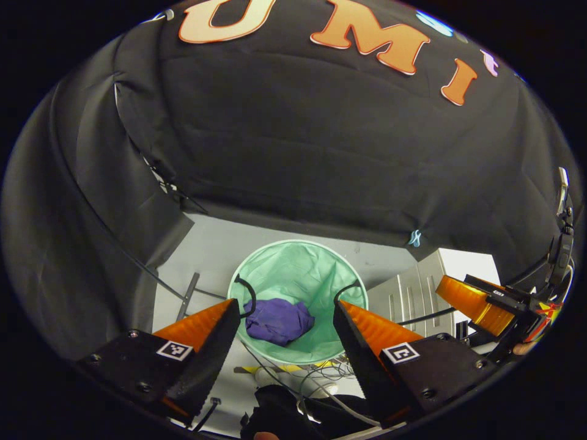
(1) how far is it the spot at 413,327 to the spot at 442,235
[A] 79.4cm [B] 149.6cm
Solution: A
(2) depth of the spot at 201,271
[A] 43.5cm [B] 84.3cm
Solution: B
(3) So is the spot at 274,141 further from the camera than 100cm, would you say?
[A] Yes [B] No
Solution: B
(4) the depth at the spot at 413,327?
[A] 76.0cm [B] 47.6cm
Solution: B
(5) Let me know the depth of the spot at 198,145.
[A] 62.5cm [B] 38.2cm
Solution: A
